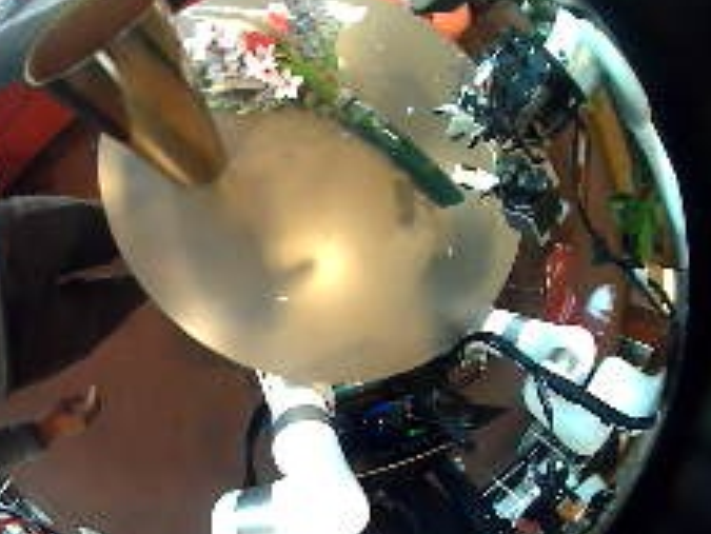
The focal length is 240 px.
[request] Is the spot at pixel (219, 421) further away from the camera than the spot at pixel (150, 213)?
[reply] Yes
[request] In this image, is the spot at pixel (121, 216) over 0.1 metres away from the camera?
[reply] Yes
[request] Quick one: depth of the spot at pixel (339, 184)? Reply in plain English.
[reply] I'd estimate 0.370 metres.
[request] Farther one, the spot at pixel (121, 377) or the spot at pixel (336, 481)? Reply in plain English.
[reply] The spot at pixel (121, 377).
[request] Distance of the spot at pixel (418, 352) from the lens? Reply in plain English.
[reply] Roughly 0.440 metres.
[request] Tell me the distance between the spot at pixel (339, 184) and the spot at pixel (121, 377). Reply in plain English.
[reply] Roughly 1.444 metres in a straight line.
